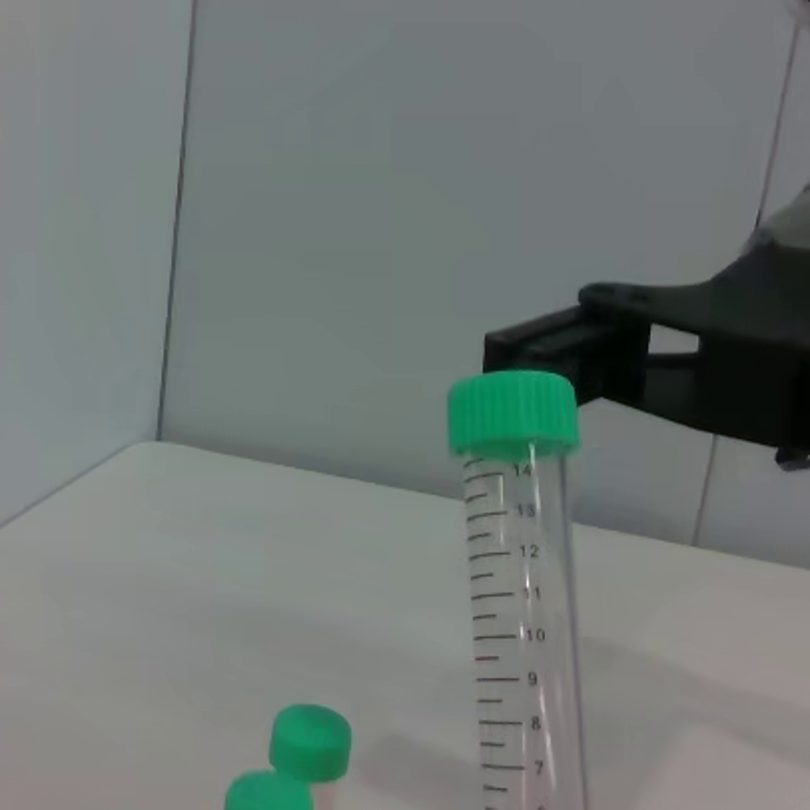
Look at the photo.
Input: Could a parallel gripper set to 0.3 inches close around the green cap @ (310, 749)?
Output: No
